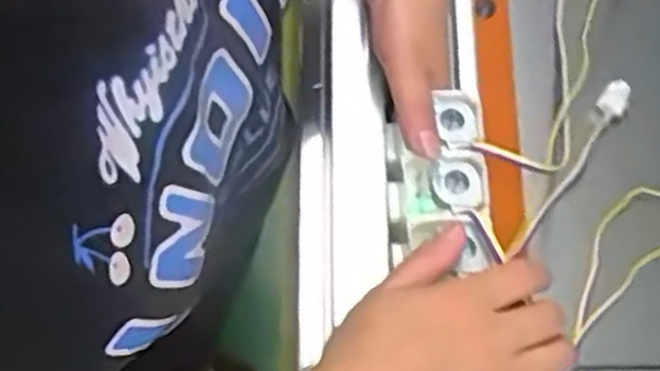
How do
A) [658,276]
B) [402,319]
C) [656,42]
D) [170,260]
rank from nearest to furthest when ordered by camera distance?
[170,260], [402,319], [658,276], [656,42]

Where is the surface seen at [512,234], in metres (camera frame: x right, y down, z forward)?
(0.092, 0.025, 0.415)

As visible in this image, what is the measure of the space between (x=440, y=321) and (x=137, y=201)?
146mm

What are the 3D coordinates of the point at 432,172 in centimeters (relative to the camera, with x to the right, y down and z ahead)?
(5.3, -0.7, 42.7)

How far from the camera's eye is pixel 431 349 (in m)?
0.36

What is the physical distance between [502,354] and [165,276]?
152 millimetres

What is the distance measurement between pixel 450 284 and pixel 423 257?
0.02 metres

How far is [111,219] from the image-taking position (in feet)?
0.93

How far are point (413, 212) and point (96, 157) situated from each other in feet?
0.62

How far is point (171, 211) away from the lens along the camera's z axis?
1.019 ft

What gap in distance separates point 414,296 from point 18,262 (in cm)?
18.1

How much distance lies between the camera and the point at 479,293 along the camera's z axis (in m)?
0.37

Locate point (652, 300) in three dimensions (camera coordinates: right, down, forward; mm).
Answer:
(241, 86, 610)

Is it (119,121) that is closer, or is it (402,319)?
(119,121)

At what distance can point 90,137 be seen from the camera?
0.899ft

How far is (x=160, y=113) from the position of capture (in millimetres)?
297

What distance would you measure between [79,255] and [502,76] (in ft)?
0.86

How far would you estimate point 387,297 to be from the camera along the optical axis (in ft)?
1.23

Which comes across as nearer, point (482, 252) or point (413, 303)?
point (413, 303)

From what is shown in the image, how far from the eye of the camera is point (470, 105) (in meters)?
0.44

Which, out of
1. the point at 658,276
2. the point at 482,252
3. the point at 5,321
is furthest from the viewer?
the point at 658,276

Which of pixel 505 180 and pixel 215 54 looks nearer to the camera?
pixel 215 54

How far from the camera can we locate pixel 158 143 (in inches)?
11.74
